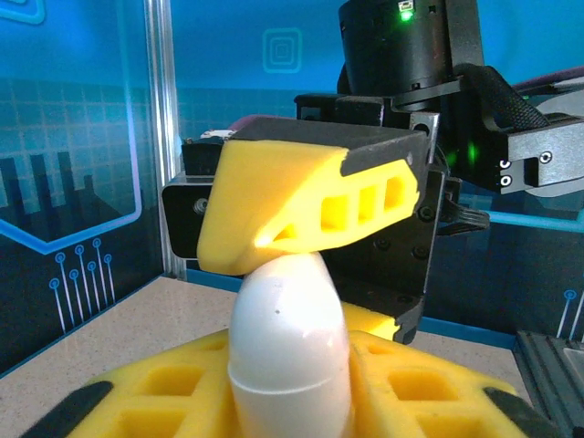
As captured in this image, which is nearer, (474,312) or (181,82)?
(474,312)

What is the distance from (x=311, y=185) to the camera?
77 millimetres

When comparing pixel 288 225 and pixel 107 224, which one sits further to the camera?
pixel 107 224

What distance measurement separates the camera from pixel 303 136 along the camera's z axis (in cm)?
8.9

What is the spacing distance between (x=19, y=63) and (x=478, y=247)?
76.6cm

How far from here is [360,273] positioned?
5.99 inches

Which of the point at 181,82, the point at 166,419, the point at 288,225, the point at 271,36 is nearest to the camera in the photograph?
the point at 166,419

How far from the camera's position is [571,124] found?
0.171 m

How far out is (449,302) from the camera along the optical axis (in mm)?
662

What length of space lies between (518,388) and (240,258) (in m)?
0.590

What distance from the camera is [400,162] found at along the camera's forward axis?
9.5cm

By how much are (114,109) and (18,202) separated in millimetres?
233

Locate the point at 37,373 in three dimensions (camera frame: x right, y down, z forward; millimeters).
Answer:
(-364, 223, 504)

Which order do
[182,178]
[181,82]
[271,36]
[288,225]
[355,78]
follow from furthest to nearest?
1. [181,82]
2. [271,36]
3. [355,78]
4. [182,178]
5. [288,225]

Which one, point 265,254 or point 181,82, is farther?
point 181,82

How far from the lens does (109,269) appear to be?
0.687 metres

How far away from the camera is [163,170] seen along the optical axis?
2.512ft

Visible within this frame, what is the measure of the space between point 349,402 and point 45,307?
663 mm

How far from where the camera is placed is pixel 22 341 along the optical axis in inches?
21.41

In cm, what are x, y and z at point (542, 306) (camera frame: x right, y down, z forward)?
(43.4, 15.2, 60.8)

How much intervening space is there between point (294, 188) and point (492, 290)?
67.3 cm

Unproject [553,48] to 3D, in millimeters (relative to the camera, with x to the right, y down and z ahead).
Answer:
(384, -249, 516)

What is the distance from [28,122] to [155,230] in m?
0.337
